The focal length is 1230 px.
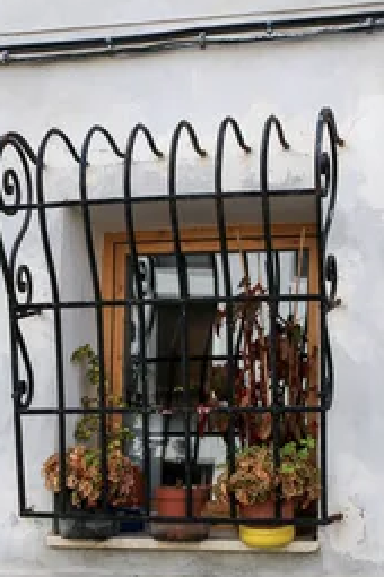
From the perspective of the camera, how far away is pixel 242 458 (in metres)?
4.17

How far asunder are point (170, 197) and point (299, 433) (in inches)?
38.0

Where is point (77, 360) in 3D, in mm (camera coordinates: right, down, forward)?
(-431, 274, 4645)

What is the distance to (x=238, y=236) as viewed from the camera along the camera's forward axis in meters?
4.72

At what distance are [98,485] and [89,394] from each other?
0.50 metres

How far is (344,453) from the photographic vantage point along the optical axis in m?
4.21

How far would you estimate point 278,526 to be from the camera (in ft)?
13.5

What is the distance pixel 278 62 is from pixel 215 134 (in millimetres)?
340

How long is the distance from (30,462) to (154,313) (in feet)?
2.46

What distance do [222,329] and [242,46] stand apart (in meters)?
1.04

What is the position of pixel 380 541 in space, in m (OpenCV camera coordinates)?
(0.64, 0.86, 4.14)

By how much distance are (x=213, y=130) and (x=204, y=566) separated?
5.11 feet

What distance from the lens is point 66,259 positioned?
15.2 ft

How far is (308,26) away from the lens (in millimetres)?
4410

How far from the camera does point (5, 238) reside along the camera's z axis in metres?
4.64

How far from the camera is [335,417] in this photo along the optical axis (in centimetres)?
424

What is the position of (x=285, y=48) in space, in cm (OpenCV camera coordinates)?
(33, -85, 445)

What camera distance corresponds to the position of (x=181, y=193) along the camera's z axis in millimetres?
4482
